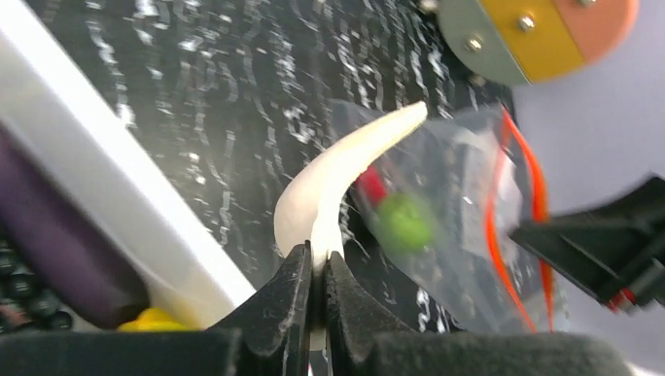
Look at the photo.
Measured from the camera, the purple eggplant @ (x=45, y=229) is 27 centimetres away.
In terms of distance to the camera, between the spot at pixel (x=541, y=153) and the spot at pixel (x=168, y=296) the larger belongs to the spot at pixel (x=541, y=153).
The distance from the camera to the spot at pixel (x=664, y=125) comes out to 69 centimetres.
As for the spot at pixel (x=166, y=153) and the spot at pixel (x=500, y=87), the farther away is the spot at pixel (x=500, y=87).
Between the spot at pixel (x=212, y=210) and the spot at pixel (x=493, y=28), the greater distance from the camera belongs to the spot at pixel (x=493, y=28).
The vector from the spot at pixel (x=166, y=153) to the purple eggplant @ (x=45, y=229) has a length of 13 centimetres.
